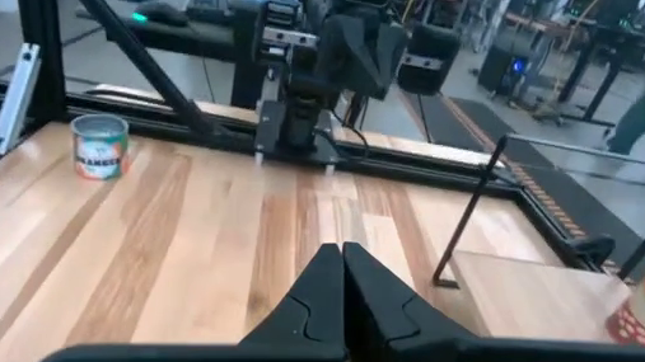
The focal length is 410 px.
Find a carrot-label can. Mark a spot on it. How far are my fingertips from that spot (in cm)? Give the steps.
Where the fingertips would meet: at (335, 262), depth ~ 10.9 cm
Carrot-label can: at (99, 128), depth ~ 48.0 cm
Forward = object depth - fingertip depth = 48.0 - 10.9 = 37.1 cm
Right of the fingertips ~ -23.9 cm
Down from the fingertips ~ -9.3 cm
Straight-line distance = sqrt(forward**2 + right**2 + down**2) = sqrt(37.1**2 + (-23.9)**2 + (-9.3)**2) = 45.1 cm
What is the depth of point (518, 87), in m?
4.204
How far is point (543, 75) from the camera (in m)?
4.086
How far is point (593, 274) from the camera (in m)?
0.436
